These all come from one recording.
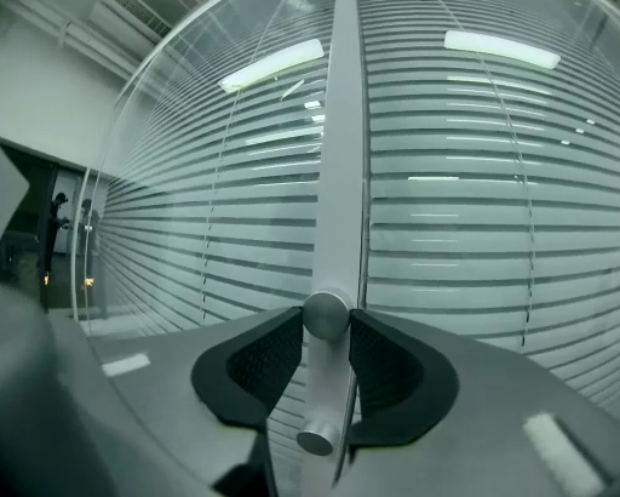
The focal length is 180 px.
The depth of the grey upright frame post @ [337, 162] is 113 mm.
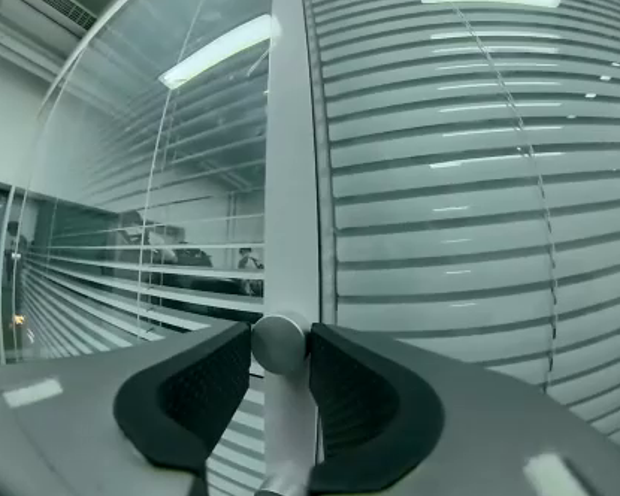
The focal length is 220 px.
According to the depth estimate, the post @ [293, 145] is 130 mm from the camera.
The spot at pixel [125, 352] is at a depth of 64 mm.
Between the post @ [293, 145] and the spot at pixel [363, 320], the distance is 117 mm.
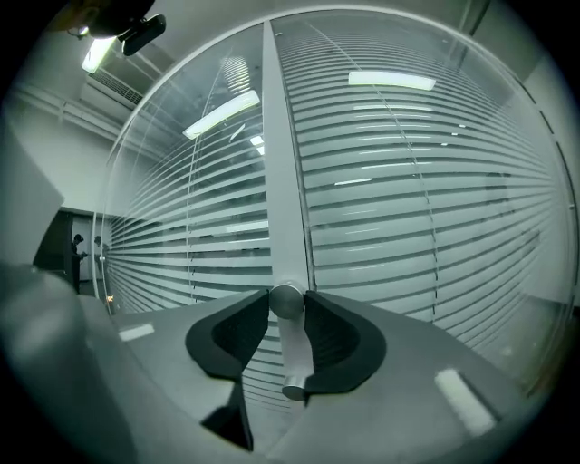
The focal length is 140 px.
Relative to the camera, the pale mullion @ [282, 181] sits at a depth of 132 mm.
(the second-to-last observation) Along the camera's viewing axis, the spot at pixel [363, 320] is 139 mm out.
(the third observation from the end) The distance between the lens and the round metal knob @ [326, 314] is 107 mm.
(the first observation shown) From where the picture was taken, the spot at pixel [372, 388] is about 80 mm away.
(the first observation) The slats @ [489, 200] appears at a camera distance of 98 mm.
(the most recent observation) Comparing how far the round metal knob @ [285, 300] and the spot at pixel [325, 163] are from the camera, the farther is the spot at pixel [325, 163].
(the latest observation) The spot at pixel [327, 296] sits 95 mm from the camera.
